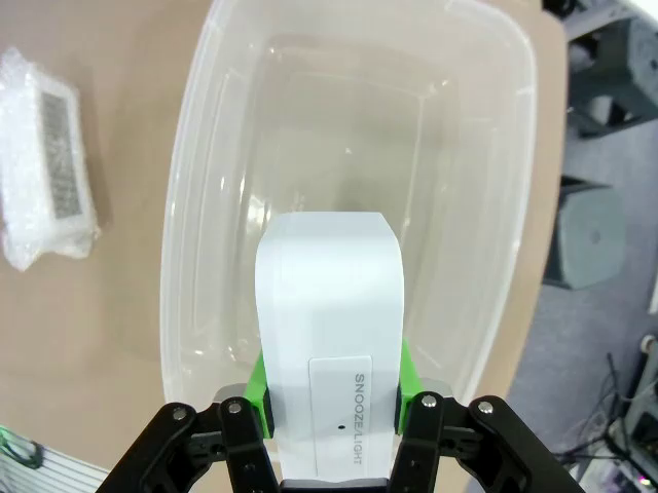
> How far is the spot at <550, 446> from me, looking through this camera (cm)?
145.2
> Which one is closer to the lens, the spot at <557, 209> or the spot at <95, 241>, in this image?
spot at <95, 241>
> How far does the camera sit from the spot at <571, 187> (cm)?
87.0
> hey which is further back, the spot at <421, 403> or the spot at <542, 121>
spot at <542, 121>
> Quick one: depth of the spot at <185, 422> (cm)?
10.4
